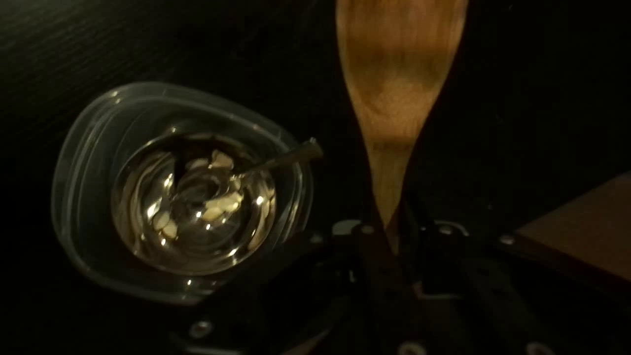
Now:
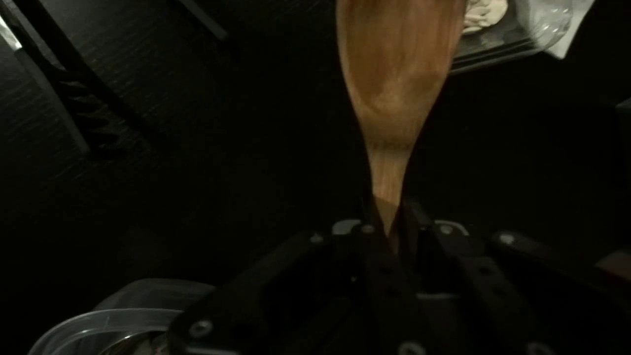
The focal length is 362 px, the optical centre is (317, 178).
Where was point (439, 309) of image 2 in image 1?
on the gripper
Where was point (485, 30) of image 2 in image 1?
out of view
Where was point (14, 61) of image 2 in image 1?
out of view
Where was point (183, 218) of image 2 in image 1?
[236, 52]
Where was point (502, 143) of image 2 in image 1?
[545, 31]
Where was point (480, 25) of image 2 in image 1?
out of view
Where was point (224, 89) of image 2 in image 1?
out of view
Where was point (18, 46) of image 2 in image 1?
out of view
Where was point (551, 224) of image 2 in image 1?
[577, 129]
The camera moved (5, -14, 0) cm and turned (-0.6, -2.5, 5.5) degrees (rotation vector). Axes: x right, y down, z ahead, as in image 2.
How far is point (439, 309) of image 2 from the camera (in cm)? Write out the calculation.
Match in image 1: it moves with the camera, so can't triangulate
Depth by eye ≈ 9.0 cm
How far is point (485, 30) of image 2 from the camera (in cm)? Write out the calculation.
Match in image 1: out of view, so can't triangulate
Depth by eye ≈ 28.2 cm
